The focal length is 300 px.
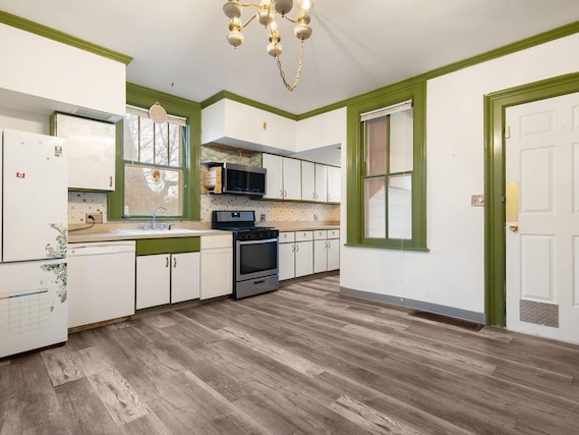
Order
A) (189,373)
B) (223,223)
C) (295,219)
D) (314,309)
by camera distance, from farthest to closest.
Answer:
(295,219) > (223,223) > (314,309) > (189,373)

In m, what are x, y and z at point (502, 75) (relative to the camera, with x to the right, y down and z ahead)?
(2.01, -1.34, 2.93)

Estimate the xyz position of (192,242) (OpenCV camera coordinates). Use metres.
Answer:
(-1.14, 0.30, 3.52)

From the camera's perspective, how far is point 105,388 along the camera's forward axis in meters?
1.82

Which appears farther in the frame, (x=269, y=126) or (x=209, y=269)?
(x=269, y=126)

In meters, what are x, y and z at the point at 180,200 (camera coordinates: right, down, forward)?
(-1.51, -0.24, 4.11)

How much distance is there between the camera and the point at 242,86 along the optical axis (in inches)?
144

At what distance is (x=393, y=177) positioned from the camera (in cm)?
378

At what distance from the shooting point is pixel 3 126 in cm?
275

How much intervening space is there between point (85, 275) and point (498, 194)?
393cm

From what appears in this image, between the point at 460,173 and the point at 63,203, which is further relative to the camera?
the point at 460,173

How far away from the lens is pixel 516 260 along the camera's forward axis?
9.45ft

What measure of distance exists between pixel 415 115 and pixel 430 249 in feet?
5.01

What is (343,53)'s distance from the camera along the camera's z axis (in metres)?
2.97

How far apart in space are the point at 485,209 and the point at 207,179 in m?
3.34

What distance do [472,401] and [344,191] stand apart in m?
2.83

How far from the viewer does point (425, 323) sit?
3.03 metres

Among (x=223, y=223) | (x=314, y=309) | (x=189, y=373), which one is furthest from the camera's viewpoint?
(x=223, y=223)

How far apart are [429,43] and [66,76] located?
3301 millimetres

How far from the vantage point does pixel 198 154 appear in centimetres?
421

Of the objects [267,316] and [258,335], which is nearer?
[258,335]

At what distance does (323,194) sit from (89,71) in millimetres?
4107

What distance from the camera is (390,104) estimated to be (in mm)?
3744
